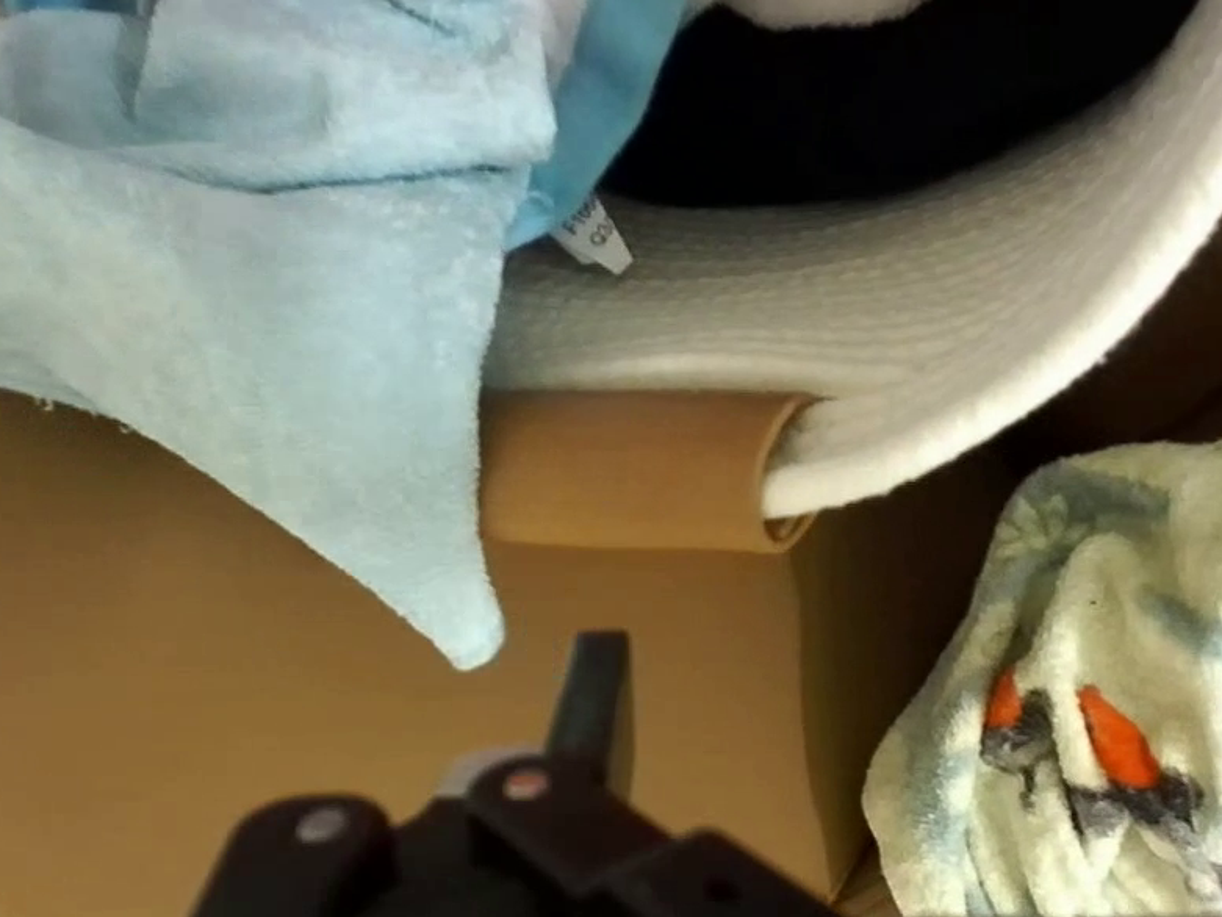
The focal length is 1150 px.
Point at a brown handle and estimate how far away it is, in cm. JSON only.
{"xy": [634, 468], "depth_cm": 22.9}
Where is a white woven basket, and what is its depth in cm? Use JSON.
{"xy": [980, 421], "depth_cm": 19.4}
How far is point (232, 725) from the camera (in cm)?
31.1
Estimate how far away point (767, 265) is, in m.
0.33
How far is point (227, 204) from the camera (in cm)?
24.2
